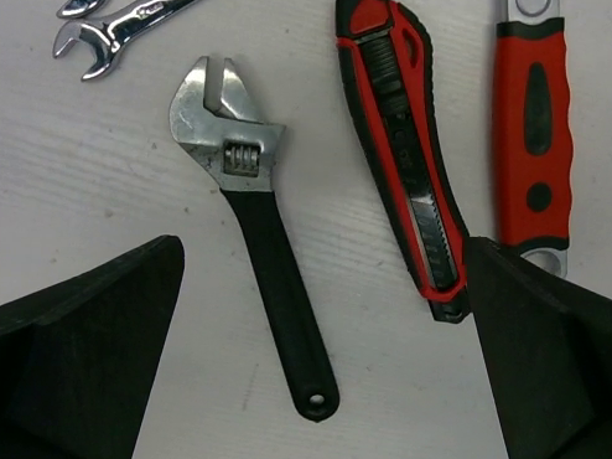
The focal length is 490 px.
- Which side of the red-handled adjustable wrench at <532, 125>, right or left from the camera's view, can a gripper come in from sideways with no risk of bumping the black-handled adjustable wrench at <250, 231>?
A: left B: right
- B
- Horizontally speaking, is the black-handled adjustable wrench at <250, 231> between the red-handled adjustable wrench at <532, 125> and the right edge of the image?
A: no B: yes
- A
